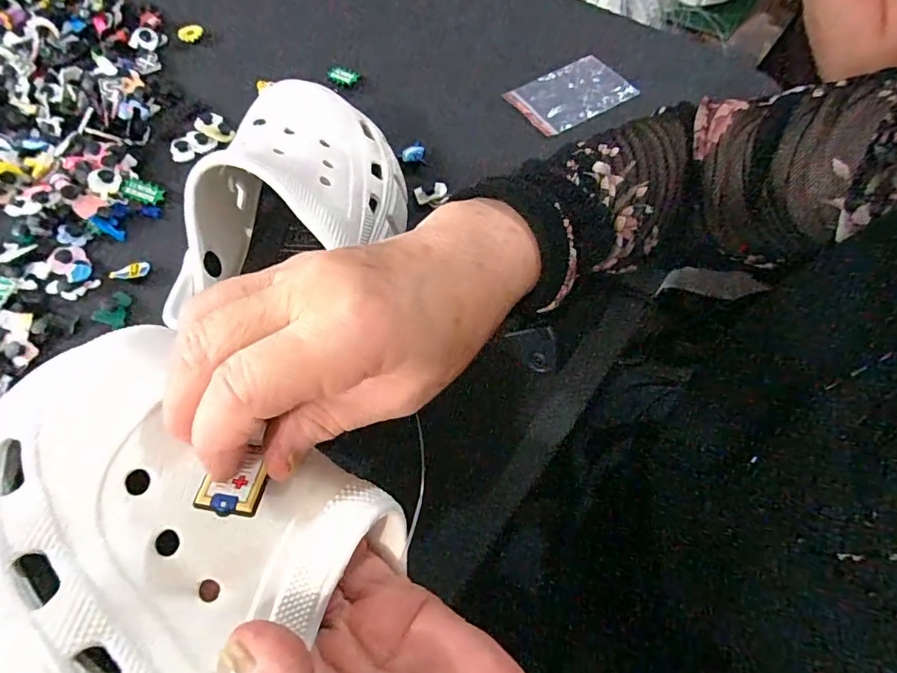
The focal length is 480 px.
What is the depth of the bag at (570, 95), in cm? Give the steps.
Edge pixels: (502, 96), (639, 93)
Physical size ≈ 13.1 cm
Apparent size = √((639 - 502)² + (96 - 93)²) = 137 px
Depth = focal length × physical size / apparent size = 480 × 13.1 / 137 = 45.9 cm
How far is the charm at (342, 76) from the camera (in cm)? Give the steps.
Edge pixels: (327, 71), (358, 82)
Physical size ≈ 3.2 cm
Apparent size = √((358 - 327)² + (82 - 71)²) = 33 px
Depth = focal length × physical size / apparent size = 480 × 3.2 / 33 = 46.5 cm
